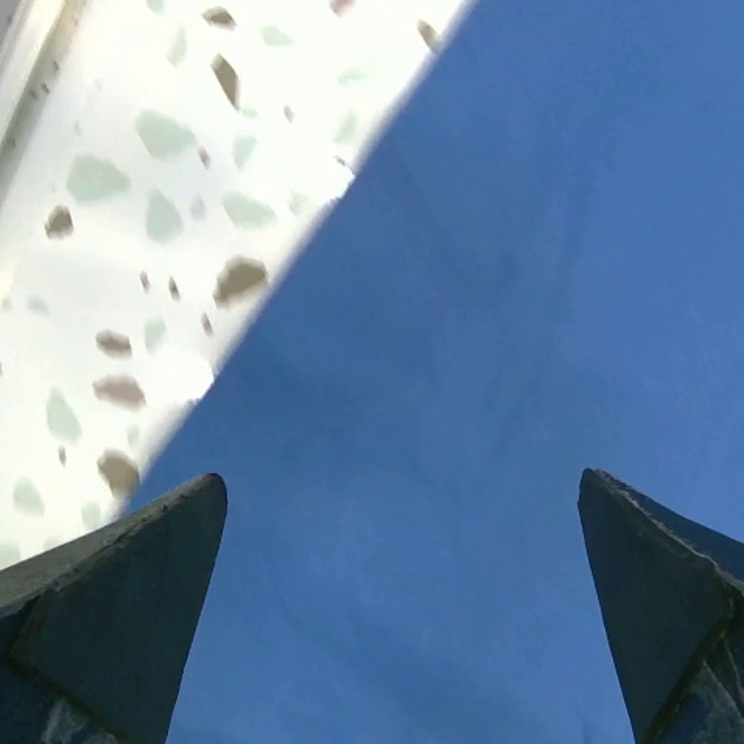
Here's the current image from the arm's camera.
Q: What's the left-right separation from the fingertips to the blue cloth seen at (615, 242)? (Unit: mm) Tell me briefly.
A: Taken left-right from the claw, the blue cloth seen at (615, 242) is located 87 millimetres right.
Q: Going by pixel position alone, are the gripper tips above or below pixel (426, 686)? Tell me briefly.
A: The gripper tips appear above pixel (426, 686) in the picture.
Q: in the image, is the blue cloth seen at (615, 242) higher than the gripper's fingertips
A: Yes.
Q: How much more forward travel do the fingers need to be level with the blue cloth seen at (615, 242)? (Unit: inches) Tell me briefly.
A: The axial distance from the jaws to the blue cloth seen at (615, 242) is 5.4 inches.
